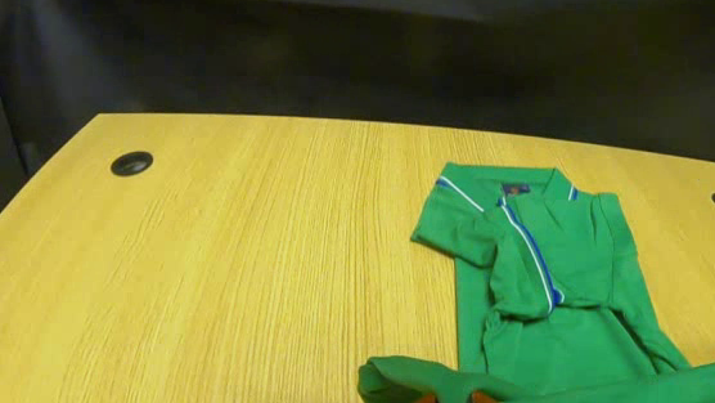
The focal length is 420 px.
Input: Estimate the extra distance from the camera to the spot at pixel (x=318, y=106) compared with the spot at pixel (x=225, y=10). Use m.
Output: 0.093
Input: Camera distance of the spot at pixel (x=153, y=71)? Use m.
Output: 0.472
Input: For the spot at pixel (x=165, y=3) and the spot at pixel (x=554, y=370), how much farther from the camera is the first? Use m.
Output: 0.166
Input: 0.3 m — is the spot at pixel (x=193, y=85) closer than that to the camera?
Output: No
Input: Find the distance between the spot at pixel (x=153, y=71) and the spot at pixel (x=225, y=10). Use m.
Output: 0.134
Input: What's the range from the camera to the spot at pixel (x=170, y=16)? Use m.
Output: 0.421
